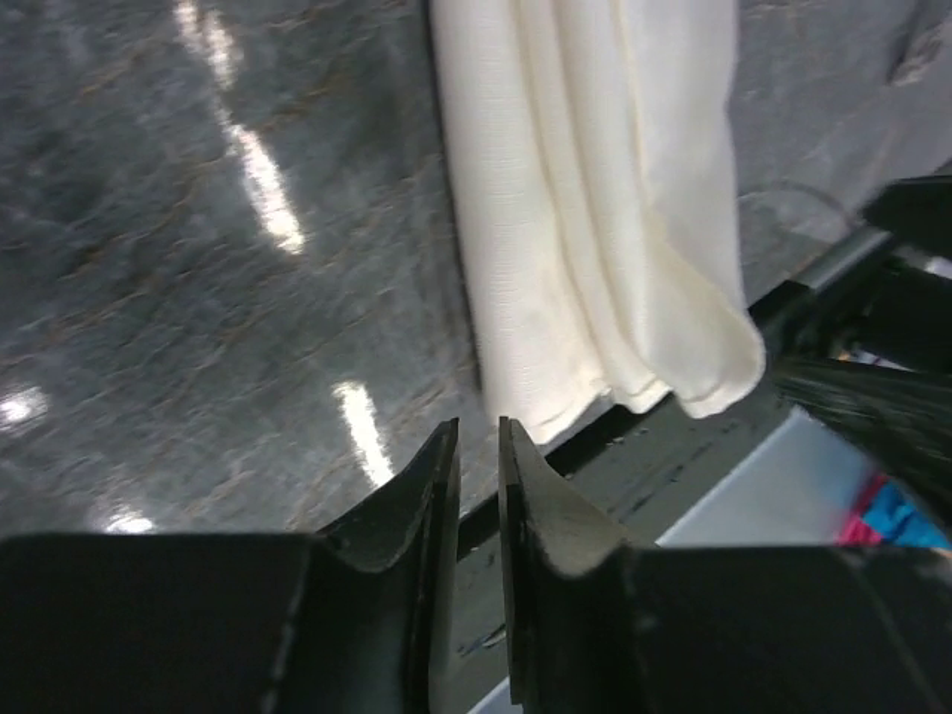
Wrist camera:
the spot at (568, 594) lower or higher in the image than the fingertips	lower
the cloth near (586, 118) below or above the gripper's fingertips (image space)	above
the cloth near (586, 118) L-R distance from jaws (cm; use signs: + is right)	+2.6
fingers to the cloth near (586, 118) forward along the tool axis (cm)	5.1
